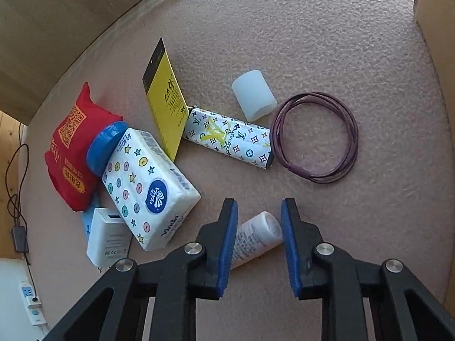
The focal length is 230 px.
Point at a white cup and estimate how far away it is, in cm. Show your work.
Pixel: (253, 95)
Endpoints: (238, 102), (269, 87)
Span in pixels = √((269 − 238)² + (102 − 87)²) = 34 px
Actual span ≈ 2.2 cm
Depth = focal length × actual span ÷ span in pixels = 230 × 2.2 ÷ 34 = 14.9 cm
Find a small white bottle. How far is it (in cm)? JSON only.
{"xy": [257, 237], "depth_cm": 11.3}
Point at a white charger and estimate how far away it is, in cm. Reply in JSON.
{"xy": [109, 237], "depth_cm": 14.1}
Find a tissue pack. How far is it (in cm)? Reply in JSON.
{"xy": [149, 189], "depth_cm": 13.0}
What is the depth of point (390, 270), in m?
0.062
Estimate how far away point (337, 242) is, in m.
0.115
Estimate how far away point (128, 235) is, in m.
0.160
